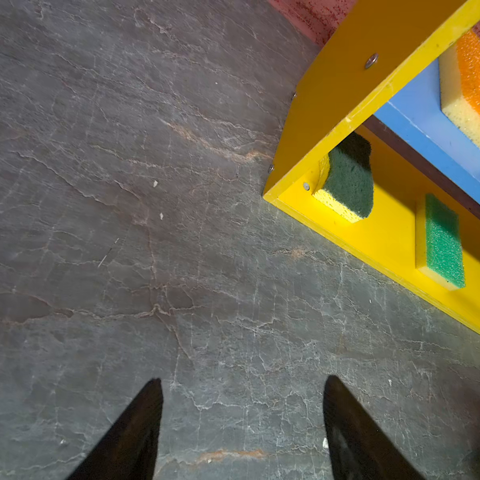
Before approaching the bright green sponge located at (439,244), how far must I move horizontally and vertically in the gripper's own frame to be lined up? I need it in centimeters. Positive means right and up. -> +26.6, -8.1
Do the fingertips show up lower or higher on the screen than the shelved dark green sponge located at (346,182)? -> lower
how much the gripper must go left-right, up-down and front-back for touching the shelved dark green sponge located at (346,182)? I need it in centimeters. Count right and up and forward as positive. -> +12.1, +0.3, +23.8
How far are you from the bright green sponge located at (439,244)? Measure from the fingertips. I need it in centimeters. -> 37.7
